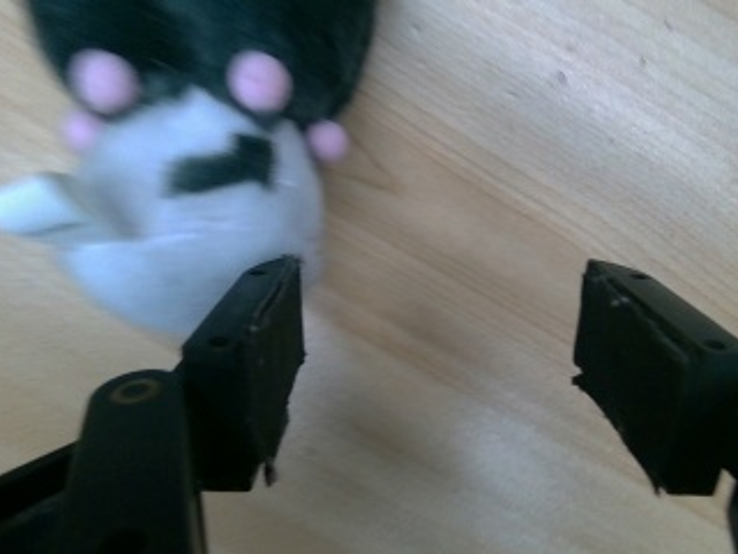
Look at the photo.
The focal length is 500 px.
Query: Is the black-and-white plush at (192, 174) nearer to the camera than the surface at (49, 416), or the other way round?
Result: The black-and-white plush at (192, 174).
Query: Work out how far the surface at (63, 372) is from the camera's viewpoint. Answer in m.
Result: About 0.149 m.
Query: Report the depth value at the surface at (490, 412). Answer in m.
Result: About 0.146 m.
Query: From the camera, how far is the surface at (44, 121) in m?
Result: About 0.139 m.
Query: Say the depth of the surface at (430, 125). Answer in m.
Result: About 0.135 m.
Query: Looking at this photo, what's the depth of the surface at (229, 504) in m?
Result: About 0.154 m.
